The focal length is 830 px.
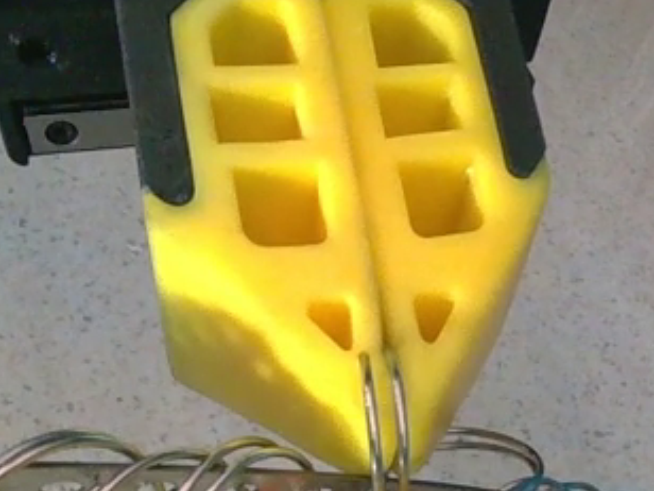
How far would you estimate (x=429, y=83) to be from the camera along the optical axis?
10.8 cm

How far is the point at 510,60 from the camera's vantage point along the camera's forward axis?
111 millimetres

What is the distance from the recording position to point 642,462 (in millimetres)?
389

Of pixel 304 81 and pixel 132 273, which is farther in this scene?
pixel 132 273

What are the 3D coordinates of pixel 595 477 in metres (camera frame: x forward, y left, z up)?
(0.378, -0.125, -0.108)

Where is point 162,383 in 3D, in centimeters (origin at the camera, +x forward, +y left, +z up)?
(36.9, 7.2, -6.1)

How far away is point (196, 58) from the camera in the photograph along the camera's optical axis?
0.10m

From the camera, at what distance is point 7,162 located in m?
0.45

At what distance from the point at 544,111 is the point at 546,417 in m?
0.27

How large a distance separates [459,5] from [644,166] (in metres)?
0.50

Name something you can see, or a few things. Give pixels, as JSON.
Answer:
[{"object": "keyring", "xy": [383, 428]}]

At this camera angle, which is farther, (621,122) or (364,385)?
(621,122)

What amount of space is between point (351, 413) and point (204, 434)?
276 millimetres

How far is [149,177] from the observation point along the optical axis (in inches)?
3.82

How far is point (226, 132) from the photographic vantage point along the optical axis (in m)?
0.11

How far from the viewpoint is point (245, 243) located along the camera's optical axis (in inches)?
3.75

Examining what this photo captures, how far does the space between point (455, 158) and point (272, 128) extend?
0.92 inches

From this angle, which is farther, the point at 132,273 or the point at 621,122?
the point at 621,122
